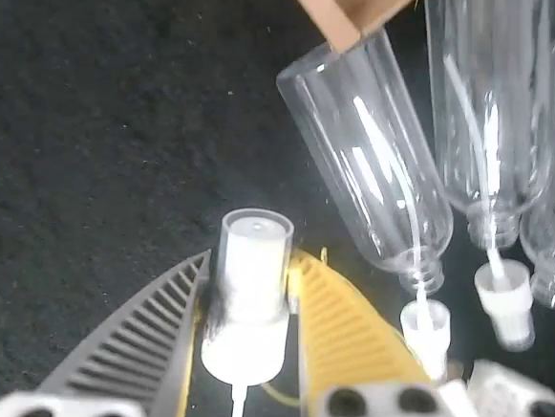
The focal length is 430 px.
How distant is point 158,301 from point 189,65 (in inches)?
4.58

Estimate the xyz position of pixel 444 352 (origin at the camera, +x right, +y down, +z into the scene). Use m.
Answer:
(0.088, 0.076, 0.234)

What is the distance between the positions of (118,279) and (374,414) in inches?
7.28

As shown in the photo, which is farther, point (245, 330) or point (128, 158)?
point (128, 158)

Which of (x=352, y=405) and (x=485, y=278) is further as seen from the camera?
(x=485, y=278)

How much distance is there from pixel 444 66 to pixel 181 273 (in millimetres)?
137

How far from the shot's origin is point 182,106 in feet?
0.636

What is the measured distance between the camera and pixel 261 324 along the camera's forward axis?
12.6 cm

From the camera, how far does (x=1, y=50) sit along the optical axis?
0.619ft

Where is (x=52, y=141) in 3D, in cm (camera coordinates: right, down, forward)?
(-10.6, -3.2, 20.3)

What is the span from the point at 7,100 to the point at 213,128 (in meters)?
0.096

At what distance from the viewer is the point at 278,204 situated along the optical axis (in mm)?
210

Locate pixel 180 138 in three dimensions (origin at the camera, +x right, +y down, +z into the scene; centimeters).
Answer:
(-4.5, -3.2, 19.9)

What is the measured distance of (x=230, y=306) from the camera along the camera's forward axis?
0.125m

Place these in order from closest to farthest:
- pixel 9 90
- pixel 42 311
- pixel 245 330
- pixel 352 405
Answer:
1. pixel 352 405
2. pixel 245 330
3. pixel 9 90
4. pixel 42 311

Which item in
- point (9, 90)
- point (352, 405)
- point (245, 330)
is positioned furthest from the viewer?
point (9, 90)

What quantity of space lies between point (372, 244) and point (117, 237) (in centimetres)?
12.7

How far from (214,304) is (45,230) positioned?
0.454ft

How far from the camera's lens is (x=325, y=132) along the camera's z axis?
0.187 metres

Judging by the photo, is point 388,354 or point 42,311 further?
point 42,311

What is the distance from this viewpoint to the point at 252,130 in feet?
0.644

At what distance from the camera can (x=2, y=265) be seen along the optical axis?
0.232 meters

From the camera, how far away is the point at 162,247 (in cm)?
22.2
